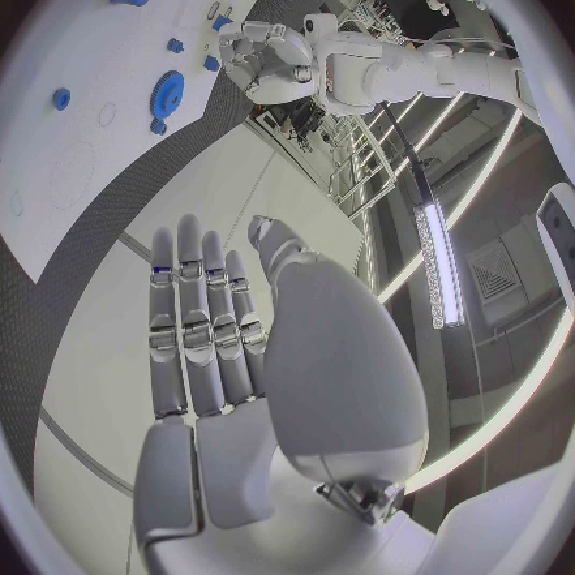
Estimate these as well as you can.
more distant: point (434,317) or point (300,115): point (300,115)
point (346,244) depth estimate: 126 cm
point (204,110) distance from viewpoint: 28 cm
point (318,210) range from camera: 117 cm
